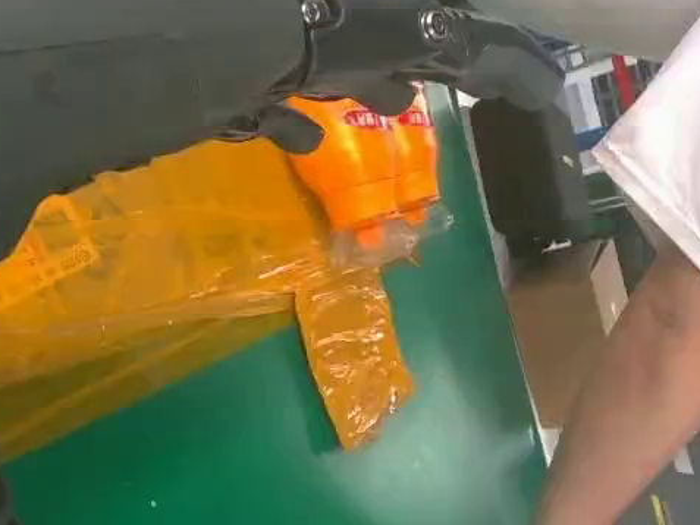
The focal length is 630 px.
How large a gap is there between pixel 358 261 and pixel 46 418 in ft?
0.853

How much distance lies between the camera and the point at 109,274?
12.41 inches

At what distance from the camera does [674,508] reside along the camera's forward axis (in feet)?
2.993

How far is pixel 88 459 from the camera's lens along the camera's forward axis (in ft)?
0.968

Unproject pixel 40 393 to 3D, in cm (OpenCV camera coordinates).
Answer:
(-13.1, 5.6, 28.3)

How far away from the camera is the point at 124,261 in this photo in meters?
0.323

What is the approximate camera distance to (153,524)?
31.4 cm

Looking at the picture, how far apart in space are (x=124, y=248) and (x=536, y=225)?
2.095ft

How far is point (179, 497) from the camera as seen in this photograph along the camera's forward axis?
0.329 m

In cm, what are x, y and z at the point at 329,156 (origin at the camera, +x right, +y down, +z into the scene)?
(-1.2, -7.1, 42.4)

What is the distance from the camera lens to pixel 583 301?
0.775 meters

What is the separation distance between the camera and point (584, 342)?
2.560 feet

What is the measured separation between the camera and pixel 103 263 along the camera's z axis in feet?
1.030

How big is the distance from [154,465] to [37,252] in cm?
11.7

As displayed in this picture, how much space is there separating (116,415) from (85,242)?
3.28 inches

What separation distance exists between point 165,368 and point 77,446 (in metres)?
0.059

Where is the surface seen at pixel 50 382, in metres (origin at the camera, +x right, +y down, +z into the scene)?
(-0.129, 0.052, 0.287)
